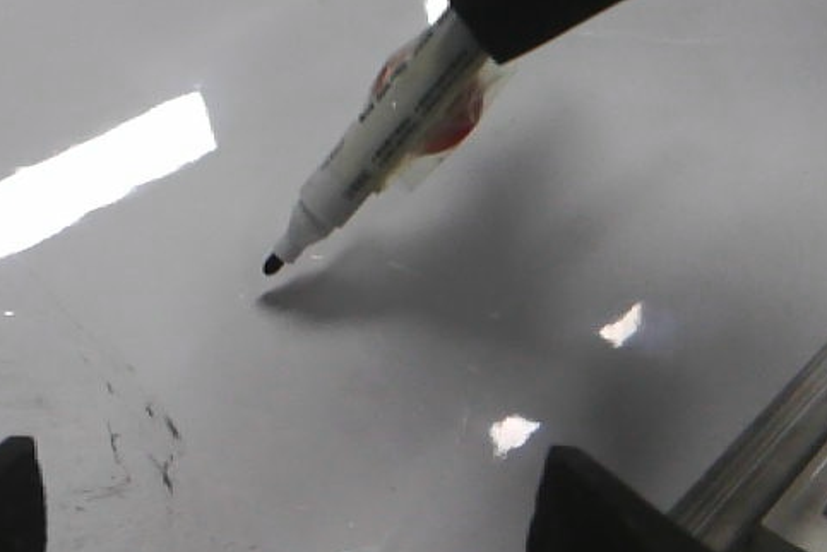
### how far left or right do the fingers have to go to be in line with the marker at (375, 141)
2.3 cm right.

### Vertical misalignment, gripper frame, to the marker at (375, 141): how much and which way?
2.6 cm up.

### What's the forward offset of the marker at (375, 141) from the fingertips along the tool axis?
About 11.0 cm.

